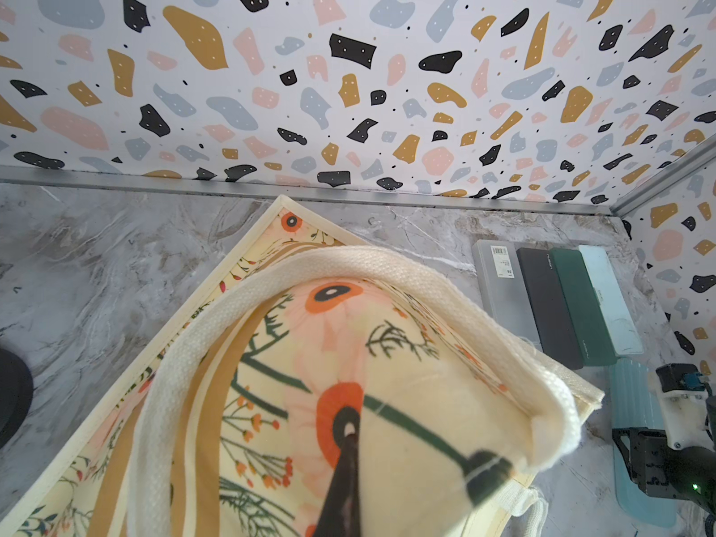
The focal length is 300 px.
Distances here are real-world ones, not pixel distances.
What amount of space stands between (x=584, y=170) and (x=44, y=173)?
872mm

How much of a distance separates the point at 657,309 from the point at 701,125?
0.322m

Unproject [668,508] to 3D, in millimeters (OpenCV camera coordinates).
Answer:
(463, 334, 412)

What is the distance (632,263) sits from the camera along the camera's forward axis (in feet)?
2.011

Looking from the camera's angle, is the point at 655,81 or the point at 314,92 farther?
the point at 655,81

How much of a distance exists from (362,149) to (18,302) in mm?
453

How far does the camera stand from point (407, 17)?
32.1 centimetres

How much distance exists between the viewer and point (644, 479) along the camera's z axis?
341mm

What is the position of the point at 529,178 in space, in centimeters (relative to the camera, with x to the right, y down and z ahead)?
(33.3, -16.2, 57.5)

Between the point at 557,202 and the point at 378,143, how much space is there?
447 mm

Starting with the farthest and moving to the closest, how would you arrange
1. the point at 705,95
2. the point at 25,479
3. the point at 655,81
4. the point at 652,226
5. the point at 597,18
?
the point at 652,226 → the point at 705,95 → the point at 655,81 → the point at 597,18 → the point at 25,479

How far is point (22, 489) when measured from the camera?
0.290 m

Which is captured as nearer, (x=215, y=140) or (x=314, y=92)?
(x=314, y=92)

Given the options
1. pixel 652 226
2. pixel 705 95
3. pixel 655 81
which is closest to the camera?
pixel 655 81

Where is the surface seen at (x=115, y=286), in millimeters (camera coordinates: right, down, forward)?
(-295, 22, 378)

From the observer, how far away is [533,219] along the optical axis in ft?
1.957

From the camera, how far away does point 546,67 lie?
15.19 inches

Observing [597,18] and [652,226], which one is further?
[652,226]

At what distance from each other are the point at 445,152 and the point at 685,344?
0.636 metres

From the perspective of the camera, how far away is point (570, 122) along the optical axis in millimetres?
470

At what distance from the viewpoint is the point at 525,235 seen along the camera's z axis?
574mm

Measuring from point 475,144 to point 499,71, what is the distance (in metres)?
0.112

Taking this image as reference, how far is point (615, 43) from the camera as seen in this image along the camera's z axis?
1.208 ft
